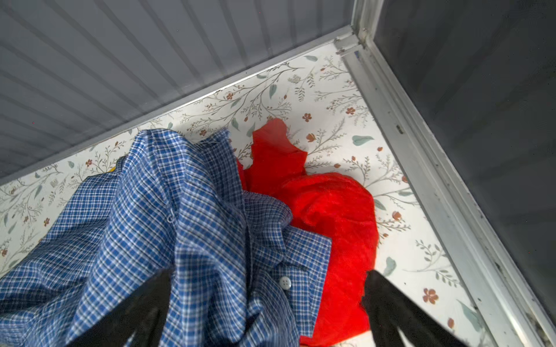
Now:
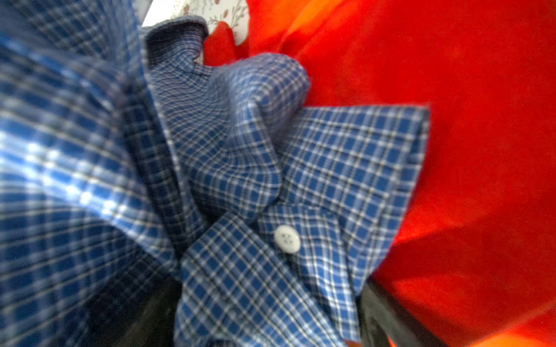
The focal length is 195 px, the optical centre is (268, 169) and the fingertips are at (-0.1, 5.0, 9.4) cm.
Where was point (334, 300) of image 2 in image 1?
[302, 310]
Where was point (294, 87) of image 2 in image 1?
[289, 217]
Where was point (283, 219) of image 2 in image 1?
[285, 273]
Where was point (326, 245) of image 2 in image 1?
[301, 284]
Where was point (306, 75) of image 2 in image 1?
[290, 213]
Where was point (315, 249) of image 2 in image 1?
[297, 287]
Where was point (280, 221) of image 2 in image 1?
[283, 274]
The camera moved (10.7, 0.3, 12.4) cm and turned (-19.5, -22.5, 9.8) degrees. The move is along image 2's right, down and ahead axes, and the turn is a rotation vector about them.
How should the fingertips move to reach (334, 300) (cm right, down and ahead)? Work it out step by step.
In image 1: (302, 310)
Lens distortion: small, but non-square pixels can throw off triangulation
Estimated depth ≈ 8.0 cm
Right of the camera ≈ 2.7 cm
Down from the camera ≈ 5.1 cm
Offset = (right, down, depth) - fingertips = (2.7, 5.1, 8.0) - (-0.1, 5.0, 9.4) = (2.8, 0.1, -1.4) cm
Between the fingers? maybe
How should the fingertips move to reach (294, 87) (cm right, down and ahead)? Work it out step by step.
In image 1: (289, 217)
Lens distortion: small
Without the rotation = (289, 217) rotated by (19.5, 22.5, -9.8) degrees = (377, 139)
Disparity in x = 377 - 294 = 83 px
Pixels from centre = 377 - 268 = 109 px
Depth = (focal length * move right - pixels from centre * move ahead) / disparity = (195 * 10.7 - 109 * 12.4) / 83 = (2086.5 - 1351.6) / 83 = 734.9 / 83 = 8.9 cm
Right of the camera ≈ 1.2 cm
Down from the camera ≈ -3.5 cm
Offset = (right, down, depth) - fingertips = (1.2, -3.5, 8.9) - (-0.1, 5.0, 9.4) = (1.3, -8.5, -0.5) cm
Between the fingers? no
